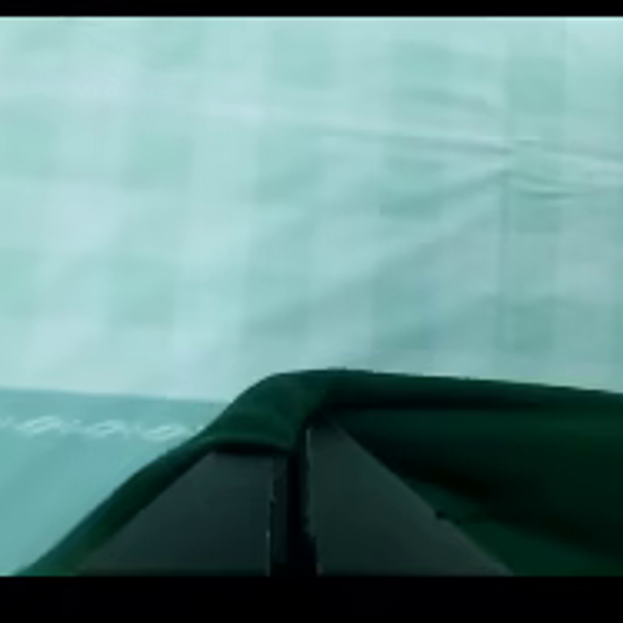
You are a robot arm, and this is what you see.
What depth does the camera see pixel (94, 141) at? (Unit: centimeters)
45.1 centimeters

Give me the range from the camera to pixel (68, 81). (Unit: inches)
17.8 inches

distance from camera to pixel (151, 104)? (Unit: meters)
0.459 meters

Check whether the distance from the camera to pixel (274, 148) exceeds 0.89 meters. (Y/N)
N

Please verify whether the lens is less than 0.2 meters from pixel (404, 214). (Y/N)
N

